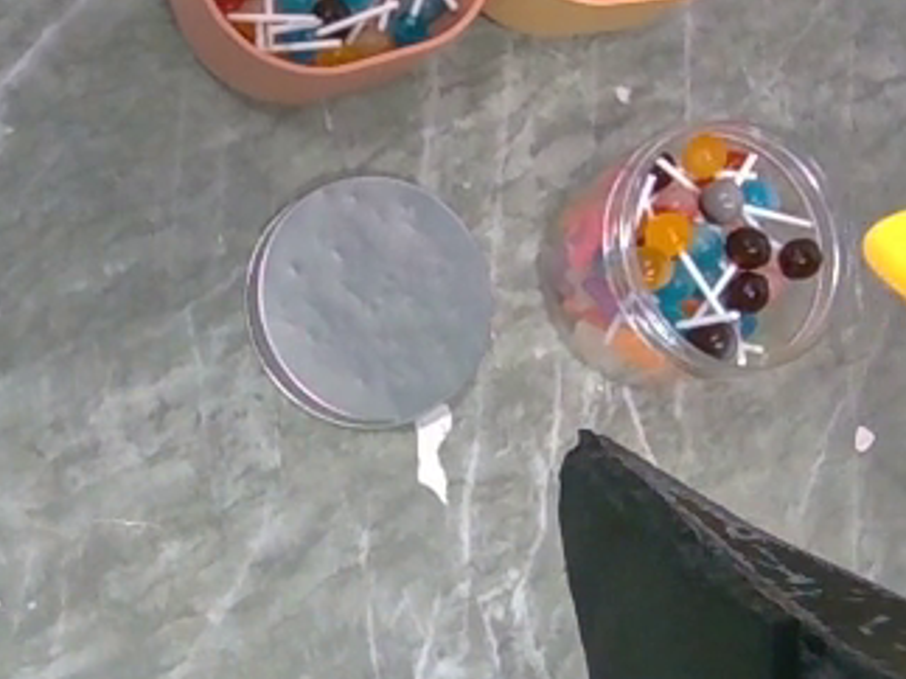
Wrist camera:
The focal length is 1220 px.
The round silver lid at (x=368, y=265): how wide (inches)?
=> For the round silver lid at (x=368, y=265), the width is 3.3 in.
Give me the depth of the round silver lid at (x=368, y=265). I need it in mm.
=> From where the picture was taken, the round silver lid at (x=368, y=265) is about 403 mm away.
